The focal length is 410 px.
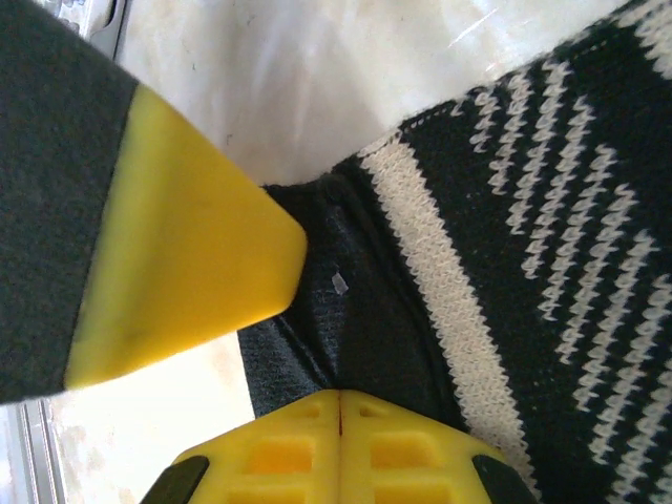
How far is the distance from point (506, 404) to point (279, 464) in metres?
0.040

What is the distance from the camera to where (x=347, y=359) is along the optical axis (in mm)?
87

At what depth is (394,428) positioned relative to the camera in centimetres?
7.2

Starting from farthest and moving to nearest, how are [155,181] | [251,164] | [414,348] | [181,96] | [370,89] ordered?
1. [181,96]
2. [251,164]
3. [370,89]
4. [414,348]
5. [155,181]

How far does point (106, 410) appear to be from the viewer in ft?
0.617

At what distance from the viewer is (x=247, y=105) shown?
130 millimetres

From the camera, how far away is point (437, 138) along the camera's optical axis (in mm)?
74

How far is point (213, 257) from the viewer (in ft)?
0.197

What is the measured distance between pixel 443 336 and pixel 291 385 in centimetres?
4.1

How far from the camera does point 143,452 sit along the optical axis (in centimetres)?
16.7

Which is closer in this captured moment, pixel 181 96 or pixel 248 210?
pixel 248 210

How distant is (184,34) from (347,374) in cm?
13.8

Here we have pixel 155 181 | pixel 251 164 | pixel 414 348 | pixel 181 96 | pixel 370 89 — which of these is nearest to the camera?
pixel 155 181

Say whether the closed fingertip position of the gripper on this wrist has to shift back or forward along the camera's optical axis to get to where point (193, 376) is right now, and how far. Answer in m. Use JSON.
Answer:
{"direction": "forward", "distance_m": 0.052}

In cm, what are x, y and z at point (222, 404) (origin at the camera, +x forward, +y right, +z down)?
(13.6, -3.8, 4.9)

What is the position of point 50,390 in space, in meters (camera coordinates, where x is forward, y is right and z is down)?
(0.046, -0.032, 0.015)

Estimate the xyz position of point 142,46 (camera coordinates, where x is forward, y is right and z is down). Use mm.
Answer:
(171, -81, -88)

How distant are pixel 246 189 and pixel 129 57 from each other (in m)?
0.155

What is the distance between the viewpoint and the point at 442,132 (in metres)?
0.074

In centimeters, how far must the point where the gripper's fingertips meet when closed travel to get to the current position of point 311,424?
2.1

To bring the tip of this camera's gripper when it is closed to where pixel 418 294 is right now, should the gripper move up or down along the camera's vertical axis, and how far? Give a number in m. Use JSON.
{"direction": "up", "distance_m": 0.028}

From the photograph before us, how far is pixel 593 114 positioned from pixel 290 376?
78mm

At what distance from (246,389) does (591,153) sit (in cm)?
11.0

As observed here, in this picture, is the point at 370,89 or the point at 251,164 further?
the point at 251,164

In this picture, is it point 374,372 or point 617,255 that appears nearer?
point 617,255

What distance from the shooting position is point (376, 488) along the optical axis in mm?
56

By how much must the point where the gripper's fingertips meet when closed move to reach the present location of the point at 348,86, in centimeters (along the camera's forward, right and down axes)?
(1.3, 0.2, -7.9)
